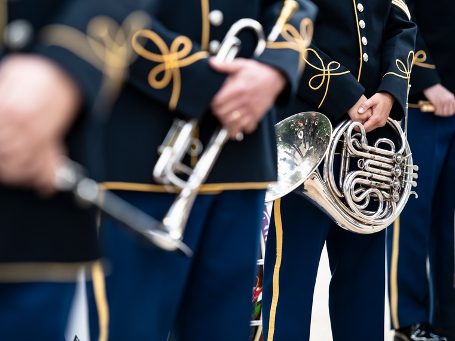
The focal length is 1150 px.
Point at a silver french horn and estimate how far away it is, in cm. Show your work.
Pixel: (350, 182)
Opposite edges: (276, 143), (416, 197)
Span in the image = √((416 - 276)² + (197 - 143)²) = 150 px
True span ≈ 45.7 cm
Distance = focal length × true span / span in the image = 1150 × 45.7 / 150 = 350.4 cm
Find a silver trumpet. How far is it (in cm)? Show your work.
Pixel: (191, 144)
Opposite edges: (164, 228), (246, 18)
Span in the image = √((246 - 164)² + (228 - 18)²) = 225 px
True span ≈ 53.1 cm
Distance = focal length × true span / span in the image = 1150 × 53.1 / 225 = 271.4 cm
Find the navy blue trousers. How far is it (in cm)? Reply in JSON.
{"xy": [432, 218], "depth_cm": 439.2}
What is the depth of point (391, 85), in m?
3.547
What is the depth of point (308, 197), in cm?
350.7
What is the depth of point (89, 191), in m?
2.223
